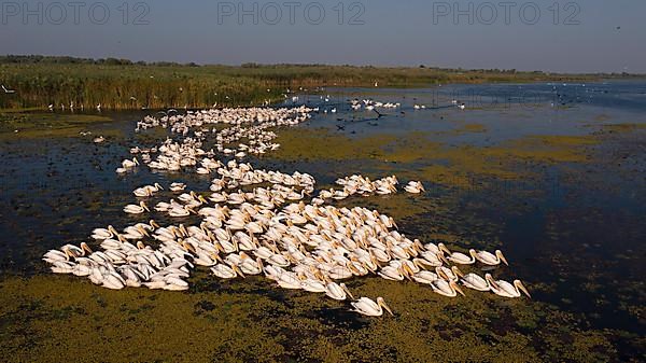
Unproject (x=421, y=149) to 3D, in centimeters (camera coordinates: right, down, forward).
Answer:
(494, -162, 2541)

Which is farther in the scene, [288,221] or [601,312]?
[288,221]

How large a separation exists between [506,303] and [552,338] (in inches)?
47.8

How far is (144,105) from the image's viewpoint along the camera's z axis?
40.8 meters

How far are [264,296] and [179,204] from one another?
20.9 ft

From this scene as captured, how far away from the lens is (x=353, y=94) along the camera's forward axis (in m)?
69.0

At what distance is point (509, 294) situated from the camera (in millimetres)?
9516

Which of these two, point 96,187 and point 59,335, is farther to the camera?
point 96,187

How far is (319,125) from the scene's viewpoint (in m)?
34.6

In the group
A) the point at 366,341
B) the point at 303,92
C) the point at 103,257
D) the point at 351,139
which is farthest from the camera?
the point at 303,92

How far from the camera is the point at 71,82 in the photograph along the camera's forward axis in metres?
39.0

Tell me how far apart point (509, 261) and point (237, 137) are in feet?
62.3

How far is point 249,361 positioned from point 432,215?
27.0ft

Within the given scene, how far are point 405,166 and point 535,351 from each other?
13.7 m

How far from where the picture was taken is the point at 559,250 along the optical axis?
11969mm

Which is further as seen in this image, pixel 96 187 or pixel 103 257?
pixel 96 187

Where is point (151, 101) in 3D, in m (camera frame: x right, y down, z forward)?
(-13.92, -6.46, 41.09)

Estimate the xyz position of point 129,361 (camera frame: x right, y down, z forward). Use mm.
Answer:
(-2820, 2623, 7398)

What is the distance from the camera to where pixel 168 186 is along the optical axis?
17438 millimetres

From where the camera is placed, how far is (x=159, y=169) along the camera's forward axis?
20000 mm

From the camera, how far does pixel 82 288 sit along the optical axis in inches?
377

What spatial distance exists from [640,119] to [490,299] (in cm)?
4012

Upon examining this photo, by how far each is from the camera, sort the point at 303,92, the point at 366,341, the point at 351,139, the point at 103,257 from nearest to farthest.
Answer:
1. the point at 366,341
2. the point at 103,257
3. the point at 351,139
4. the point at 303,92
